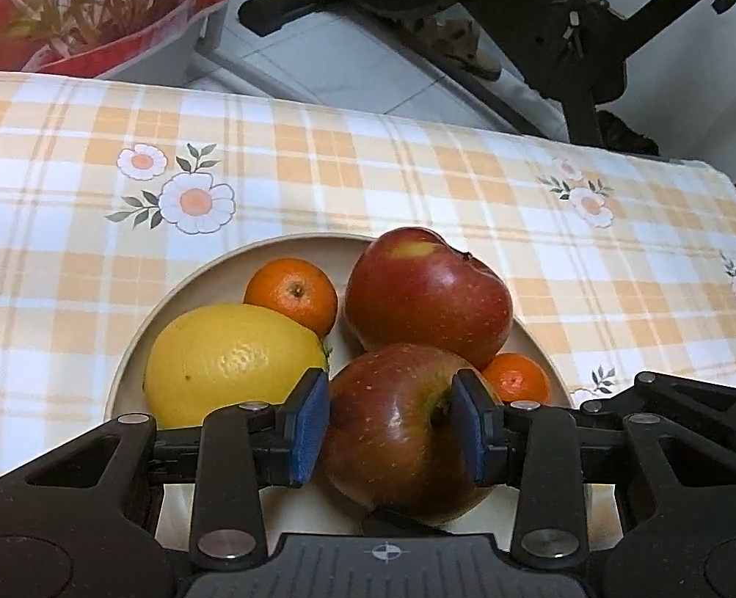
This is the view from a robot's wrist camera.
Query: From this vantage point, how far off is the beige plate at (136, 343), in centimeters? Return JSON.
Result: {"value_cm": 18.7}
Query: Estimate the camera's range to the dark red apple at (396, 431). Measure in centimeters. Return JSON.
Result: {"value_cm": 14.9}
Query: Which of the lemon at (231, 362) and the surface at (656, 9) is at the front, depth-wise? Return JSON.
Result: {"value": "lemon at (231, 362)"}
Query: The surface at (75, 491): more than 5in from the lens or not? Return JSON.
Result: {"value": false}
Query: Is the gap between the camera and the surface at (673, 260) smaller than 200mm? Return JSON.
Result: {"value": false}
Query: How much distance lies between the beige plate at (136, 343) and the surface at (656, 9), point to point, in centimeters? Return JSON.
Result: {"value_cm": 104.6}
